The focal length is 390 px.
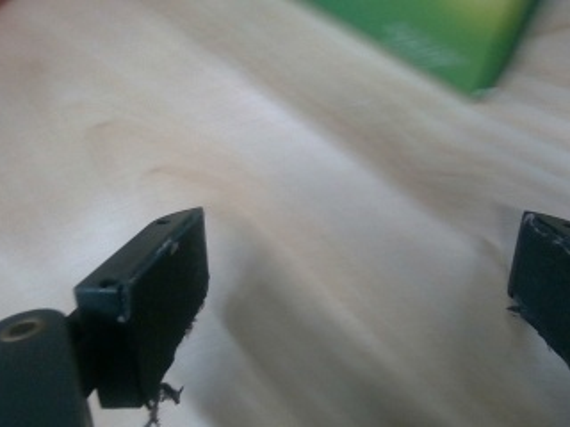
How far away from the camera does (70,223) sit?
12.9 cm

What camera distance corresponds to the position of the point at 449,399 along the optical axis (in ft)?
0.30

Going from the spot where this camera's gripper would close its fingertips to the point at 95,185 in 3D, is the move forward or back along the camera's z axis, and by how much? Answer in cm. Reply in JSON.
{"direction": "forward", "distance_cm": 2.1}

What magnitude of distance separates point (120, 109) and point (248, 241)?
2.76 inches

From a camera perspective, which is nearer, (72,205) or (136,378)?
(136,378)

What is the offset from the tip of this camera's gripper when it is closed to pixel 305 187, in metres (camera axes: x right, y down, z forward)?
(-0.013, -0.014, 0.007)

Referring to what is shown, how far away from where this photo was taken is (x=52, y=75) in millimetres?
153

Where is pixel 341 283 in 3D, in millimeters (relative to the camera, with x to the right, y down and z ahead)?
(16, 20, 107)

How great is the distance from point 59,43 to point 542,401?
0.20 meters

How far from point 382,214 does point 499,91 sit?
5.7cm

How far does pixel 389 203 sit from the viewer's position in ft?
0.37

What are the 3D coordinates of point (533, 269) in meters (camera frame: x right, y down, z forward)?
(0.053, 0.012, 0.077)

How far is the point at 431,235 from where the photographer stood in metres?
0.11

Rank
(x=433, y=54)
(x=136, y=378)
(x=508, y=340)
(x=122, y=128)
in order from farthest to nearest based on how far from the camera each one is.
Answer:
(x=122, y=128) → (x=433, y=54) → (x=508, y=340) → (x=136, y=378)

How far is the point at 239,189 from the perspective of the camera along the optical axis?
122 millimetres

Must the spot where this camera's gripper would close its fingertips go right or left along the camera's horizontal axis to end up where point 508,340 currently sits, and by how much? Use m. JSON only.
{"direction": "right", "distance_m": 0.038}

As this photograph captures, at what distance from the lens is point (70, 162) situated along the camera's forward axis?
0.451ft

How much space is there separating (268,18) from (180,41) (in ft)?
0.11

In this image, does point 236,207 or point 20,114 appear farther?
point 20,114

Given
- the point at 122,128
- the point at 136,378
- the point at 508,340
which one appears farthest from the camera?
the point at 122,128

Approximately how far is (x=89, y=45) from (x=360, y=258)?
13.2cm

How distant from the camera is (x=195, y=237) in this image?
0.292 ft

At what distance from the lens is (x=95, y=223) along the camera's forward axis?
127 mm

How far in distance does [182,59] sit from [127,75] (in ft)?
0.07

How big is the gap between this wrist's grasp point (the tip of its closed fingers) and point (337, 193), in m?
0.01

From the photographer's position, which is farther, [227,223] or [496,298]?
[227,223]

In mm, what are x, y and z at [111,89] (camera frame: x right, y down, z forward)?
(-62, -45, 146)
